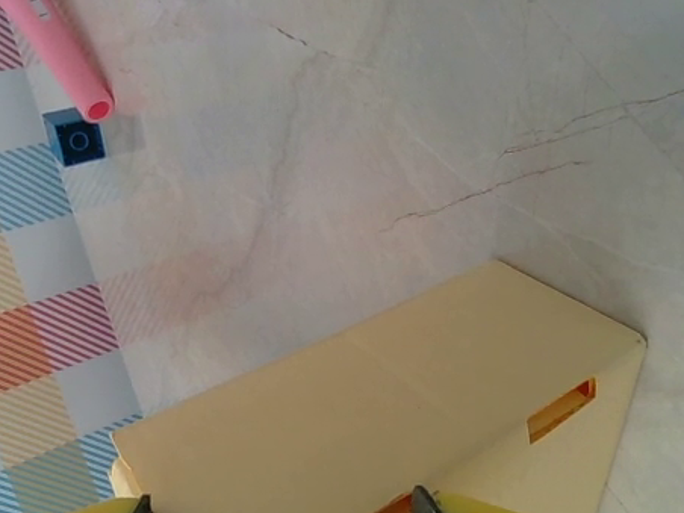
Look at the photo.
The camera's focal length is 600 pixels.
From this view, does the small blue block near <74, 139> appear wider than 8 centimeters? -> No
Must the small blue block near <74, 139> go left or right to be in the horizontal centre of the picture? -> Right
